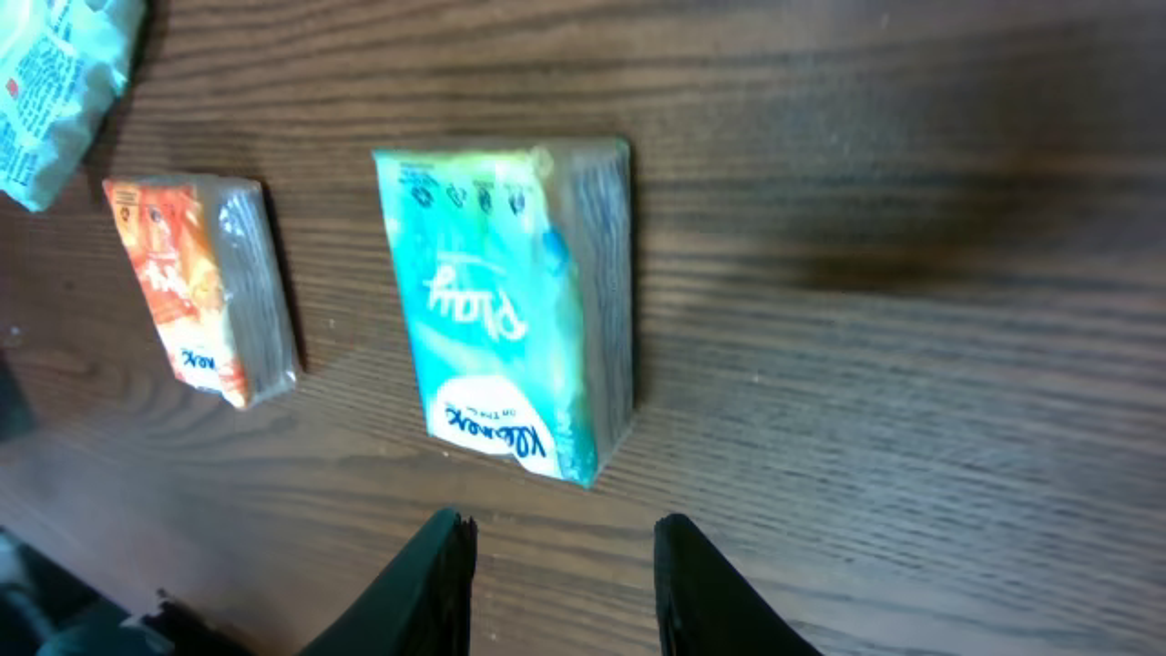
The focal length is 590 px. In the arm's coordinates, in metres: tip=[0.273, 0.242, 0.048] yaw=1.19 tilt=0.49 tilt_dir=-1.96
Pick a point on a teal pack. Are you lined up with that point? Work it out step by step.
Teal pack: pixel (66, 37)
Going straight down, the gripper lands at: (690, 385)
Error right in the picture ~ -0.201 m
Error up in the picture ~ 0.078 m
Picture right, in the arm's axes = (cos(yaw), sin(yaw)) = (cos(1.19), sin(1.19)) = (0.372, 0.928)
Picture up, in the arm's axes = (-sin(yaw), cos(yaw)) = (-0.928, 0.372)
Move = error right * picture right + error up * picture up = -0.201 * (0.372, 0.928) + 0.078 * (-0.928, 0.372) = (-0.147, -0.158) m
Target = tip + move = (0.273, 0.242) + (-0.147, -0.158) = (0.126, 0.084) m
Length of the move = sqrt((-0.147)**2 + (-0.158)**2) = 0.216 m
Lined up (within 0.02 m)? 0.216 >= 0.02, so no
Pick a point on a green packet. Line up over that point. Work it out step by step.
Green packet: pixel (507, 210)
Going straight down, the gripper lands at: (690, 385)
Error right in the picture ~ -0.031 m
Error up in the picture ~ 0.045 m
Picture right, in the arm's axes = (cos(yaw), sin(yaw)) = (cos(1.19), sin(1.19)) = (0.372, 0.928)
Picture up, in the arm's axes = (-sin(yaw), cos(yaw)) = (-0.928, 0.372)
Move = error right * picture right + error up * picture up = -0.031 * (0.372, 0.928) + 0.045 * (-0.928, 0.372) = (-0.053, -0.012) m
Target = tip + move = (0.273, 0.242) + (-0.053, -0.012) = (0.220, 0.230) m
Length of the move = sqrt((-0.053)**2 + (-0.012)**2) = 0.054 m
Lined up already (within 0.02 m)? 0.054 >= 0.02, so no
